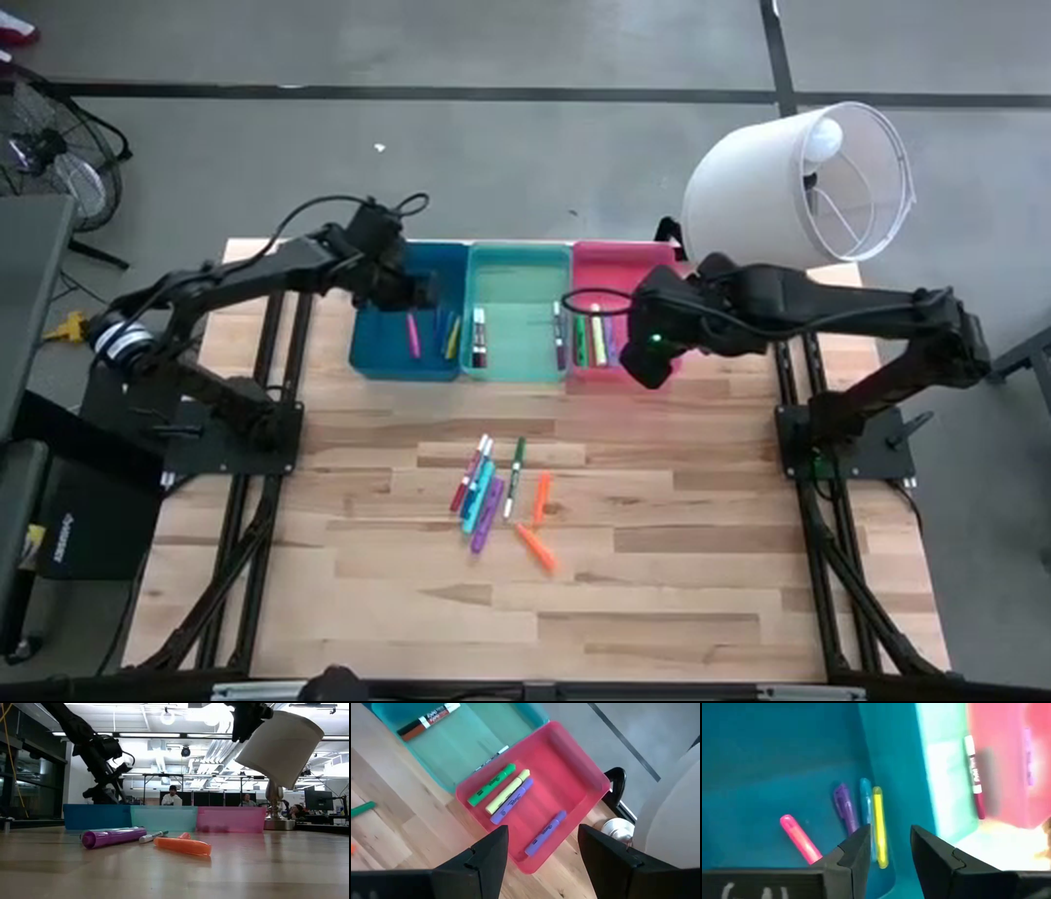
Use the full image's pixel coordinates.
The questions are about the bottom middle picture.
[request] Do we move right or left to line up with the pink bin @ (570, 774)?
(a) left
(b) right
[reply] b
